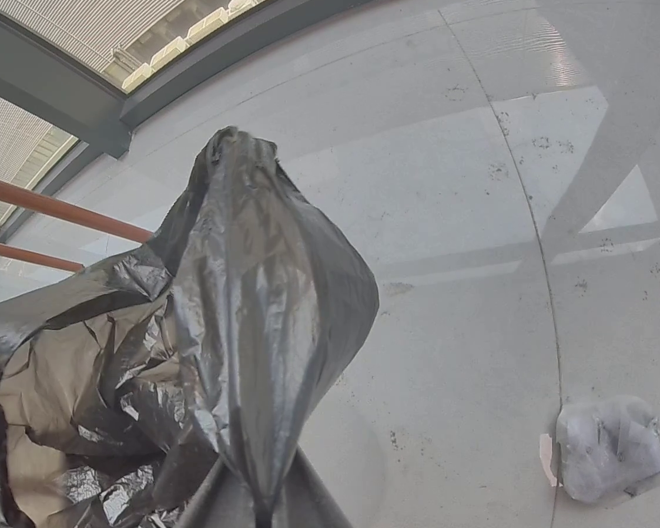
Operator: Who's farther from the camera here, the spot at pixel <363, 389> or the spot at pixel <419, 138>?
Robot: That would be the spot at pixel <419, 138>.
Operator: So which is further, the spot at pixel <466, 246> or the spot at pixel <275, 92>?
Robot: The spot at pixel <275, 92>.
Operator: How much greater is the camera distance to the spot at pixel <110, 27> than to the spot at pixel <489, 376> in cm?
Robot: The spot at pixel <110, 27> is farther by 21.6 cm.
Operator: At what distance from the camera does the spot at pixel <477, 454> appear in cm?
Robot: 27.1 cm or so.
